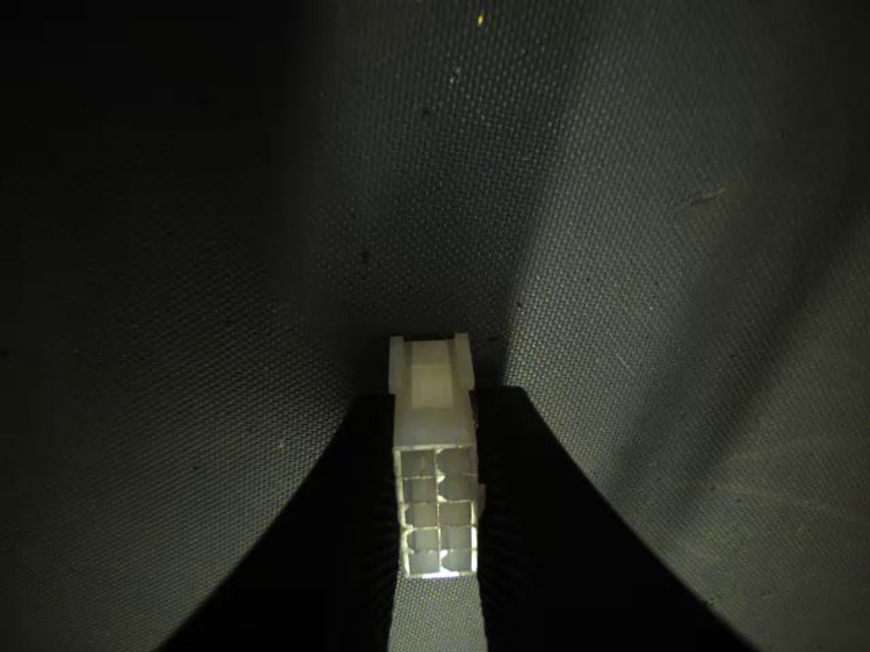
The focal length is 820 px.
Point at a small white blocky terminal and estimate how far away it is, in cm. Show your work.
Location: (430, 372)
Edge pixels: (429, 341), (441, 577)
Apparent size = √((441 - 429)² + (577 - 341)²) = 236 px
Actual size ≈ 3.5 cm
Distance from the camera = focal length × actual size / apparent size = 820 × 3.5 / 236 = 12.2 cm
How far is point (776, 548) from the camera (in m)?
0.175
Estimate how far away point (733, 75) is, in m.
0.115
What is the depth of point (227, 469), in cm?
13.8
